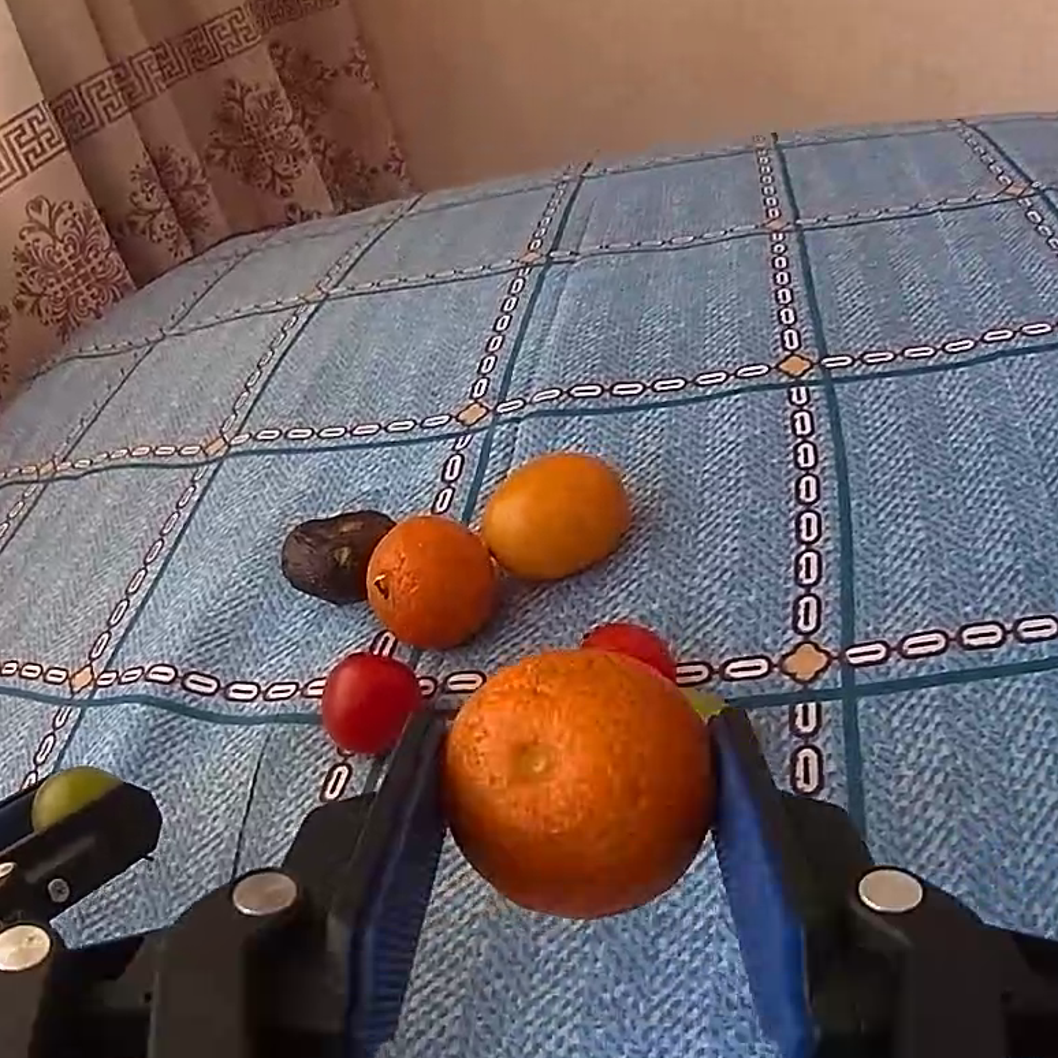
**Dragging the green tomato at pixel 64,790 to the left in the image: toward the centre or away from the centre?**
away from the centre

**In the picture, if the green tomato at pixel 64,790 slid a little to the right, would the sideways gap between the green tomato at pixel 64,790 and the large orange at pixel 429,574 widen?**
no

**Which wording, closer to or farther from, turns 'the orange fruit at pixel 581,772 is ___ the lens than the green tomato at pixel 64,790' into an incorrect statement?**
farther from

